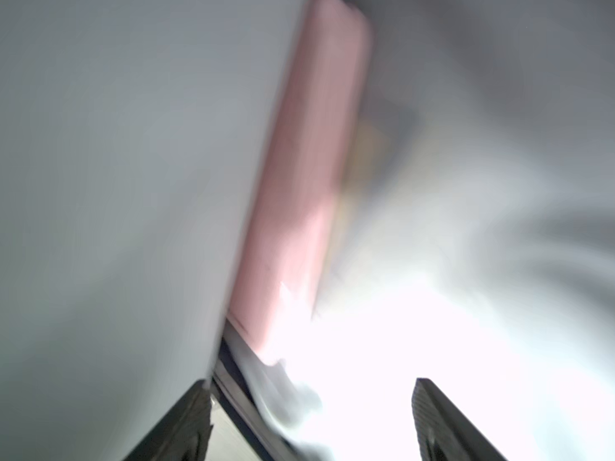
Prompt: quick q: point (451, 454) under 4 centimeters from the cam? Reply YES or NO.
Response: NO.

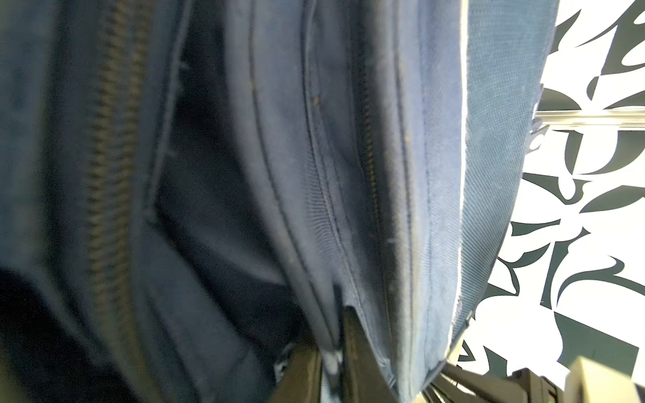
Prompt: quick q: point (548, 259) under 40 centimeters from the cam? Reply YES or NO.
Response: NO.

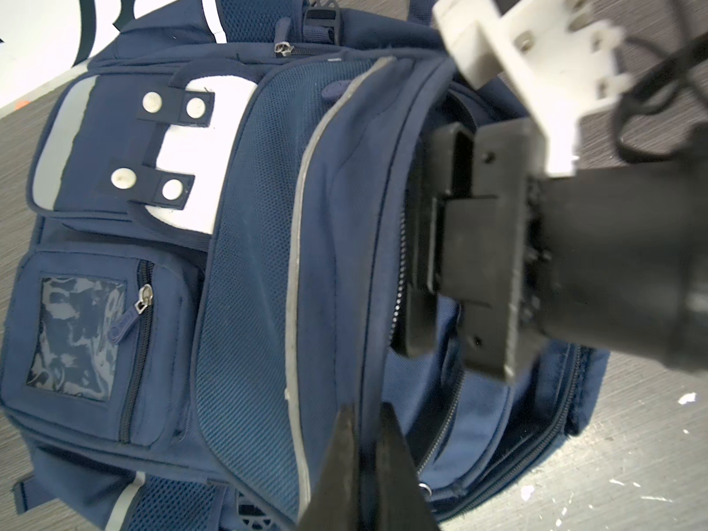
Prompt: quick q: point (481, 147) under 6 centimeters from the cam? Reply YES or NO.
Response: NO.

